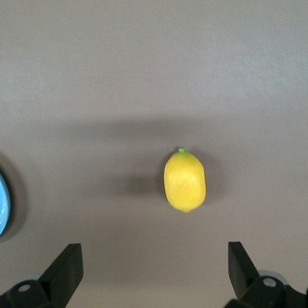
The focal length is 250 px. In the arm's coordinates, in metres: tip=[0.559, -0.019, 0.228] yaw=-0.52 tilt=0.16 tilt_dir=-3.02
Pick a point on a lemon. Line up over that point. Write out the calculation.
Lemon: pixel (185, 180)
Going straight down, the gripper lands at: (179, 171)
Error right in the picture: about 0.007 m
Error up in the picture: about -0.012 m
Picture right, in the arm's axes = (cos(yaw), sin(yaw)) = (cos(-0.52), sin(-0.52)) = (0.868, -0.497)
Picture up, in the arm's axes = (-sin(yaw), cos(yaw)) = (0.497, 0.868)
Move = error right * picture right + error up * picture up = 0.007 * (0.868, -0.497) + (-0.012) * (0.497, 0.868) = (0.000, -0.014) m
Target = tip + move = (0.559, -0.019) + (0.000, -0.014) = (0.559, -0.033) m
Length of the move = sqrt(0.000^2 + (-0.014)^2) = 0.014 m
Lined up before the move (within 0.02 m)? 0.014 < 0.02, so yes
